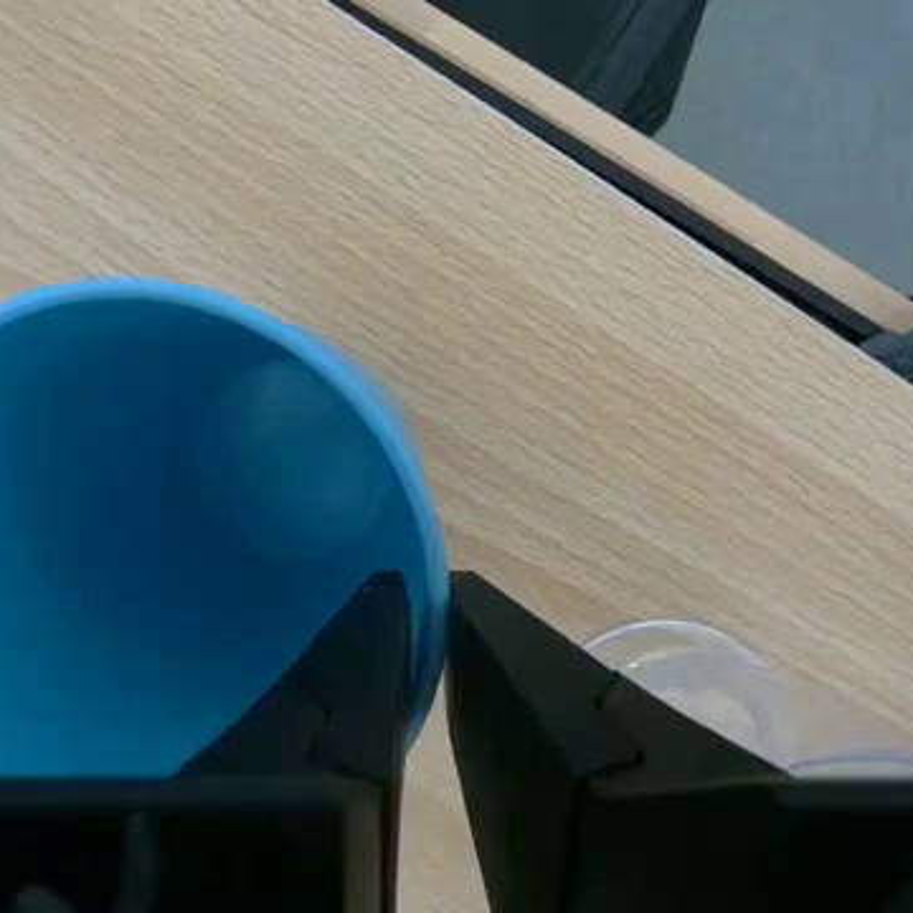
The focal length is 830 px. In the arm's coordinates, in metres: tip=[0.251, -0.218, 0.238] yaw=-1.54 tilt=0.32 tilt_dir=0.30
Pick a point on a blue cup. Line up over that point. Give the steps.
Blue cup: pixel (140, 483)
Going straight down, the gripper lands at: (435, 518)
Offset right in the picture ≈ -0.053 m
Offset up in the picture ≈ 0.014 m
Picture right, in the arm's axes = (cos(yaw), sin(yaw)) = (cos(-1.54), sin(-1.54)) = (0.031, -1.000)
Picture up, in the arm's axes = (-sin(yaw), cos(yaw)) = (1.000, 0.031)
Move = offset right × picture right + offset up × picture up = -0.053 × (0.031, -1.000) + 0.014 × (1.000, 0.031) = (0.012, 0.053) m
Goal = tip + move = (0.251, -0.218) + (0.012, 0.053) = (0.263, -0.165) m
Length of the move = √(0.012² + 0.053²) = 0.054 m
Lined up to begin with (within 0.02 m)? 0.054 ≥ 0.02, so no
